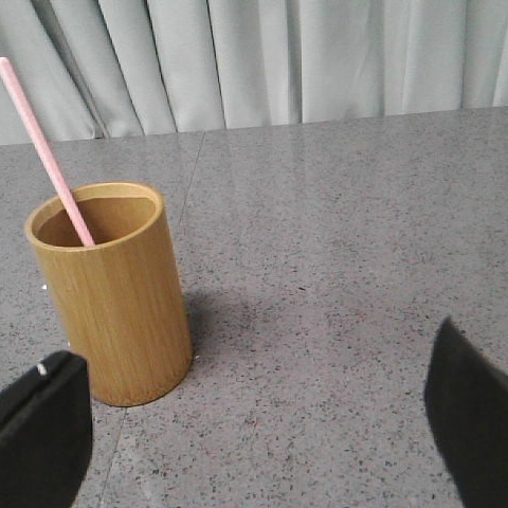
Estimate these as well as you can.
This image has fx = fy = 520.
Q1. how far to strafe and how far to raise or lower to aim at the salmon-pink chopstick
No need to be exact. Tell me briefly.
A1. It needs 0.15 m left and 0.06 m up.

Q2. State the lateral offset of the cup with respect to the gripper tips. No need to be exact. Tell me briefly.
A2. Looks like 0.08 m left.

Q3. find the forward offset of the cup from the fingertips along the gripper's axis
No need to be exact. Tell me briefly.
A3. Close to 0.17 m.

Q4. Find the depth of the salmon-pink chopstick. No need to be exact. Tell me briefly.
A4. That's 0.31 m.

